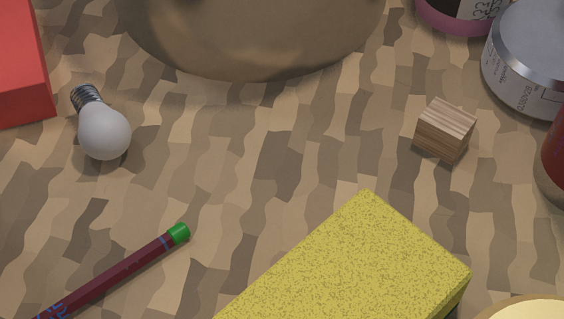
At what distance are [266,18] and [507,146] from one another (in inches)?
6.39

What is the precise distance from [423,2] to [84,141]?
24.4 cm

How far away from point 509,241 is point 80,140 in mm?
243

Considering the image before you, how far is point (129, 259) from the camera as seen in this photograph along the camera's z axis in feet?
1.202

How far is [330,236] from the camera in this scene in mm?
347

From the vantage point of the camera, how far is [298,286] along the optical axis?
0.330 m

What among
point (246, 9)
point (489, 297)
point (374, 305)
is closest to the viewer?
point (374, 305)

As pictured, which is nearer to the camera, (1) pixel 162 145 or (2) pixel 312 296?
(2) pixel 312 296

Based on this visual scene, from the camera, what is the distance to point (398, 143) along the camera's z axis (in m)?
0.427

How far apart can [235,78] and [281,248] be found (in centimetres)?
12.3

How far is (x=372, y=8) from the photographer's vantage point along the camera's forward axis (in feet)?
1.496

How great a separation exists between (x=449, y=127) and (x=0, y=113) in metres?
0.259

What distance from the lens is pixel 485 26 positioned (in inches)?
18.82

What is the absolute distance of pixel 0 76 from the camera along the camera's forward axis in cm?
41.2

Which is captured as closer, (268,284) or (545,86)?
(268,284)

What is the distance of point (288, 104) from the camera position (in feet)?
1.456

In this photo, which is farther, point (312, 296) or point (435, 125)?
point (435, 125)

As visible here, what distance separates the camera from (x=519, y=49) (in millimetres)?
427

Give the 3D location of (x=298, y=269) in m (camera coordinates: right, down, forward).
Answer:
(0.008, 0.052, 0.336)

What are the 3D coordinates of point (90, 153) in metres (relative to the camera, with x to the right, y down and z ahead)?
(-0.107, -0.003, 0.400)

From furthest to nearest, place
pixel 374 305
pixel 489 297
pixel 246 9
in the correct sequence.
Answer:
pixel 246 9
pixel 489 297
pixel 374 305

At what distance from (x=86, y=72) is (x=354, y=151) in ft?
0.586

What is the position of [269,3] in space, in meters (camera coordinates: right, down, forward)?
(-0.007, -0.087, 0.401)
